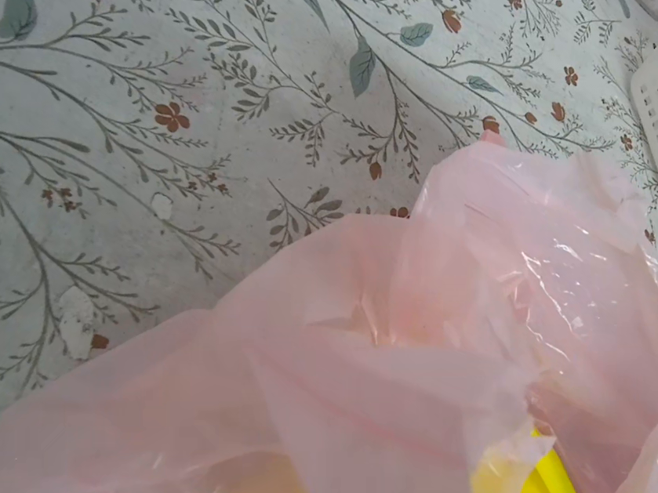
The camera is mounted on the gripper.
<question>Ranking the surface at 347,56 and the surface at 169,254 by distance from the camera, which comes out farther?</question>
<answer>surface at 347,56</answer>
<question>Ranking the surface at 40,288 and the surface at 531,29 by distance from the camera, which comes out farther?</question>
<answer>surface at 531,29</answer>
<question>Ranking the surface at 3,340 and the surface at 383,87 by distance from the camera, which comes out farther?</question>
<answer>surface at 383,87</answer>
<question>Estimate, in the real 3D scene, the distance from the surface at 226,70 to the surface at 169,254. Give it in cm. Leave out the unit.</question>
<answer>9.4</answer>
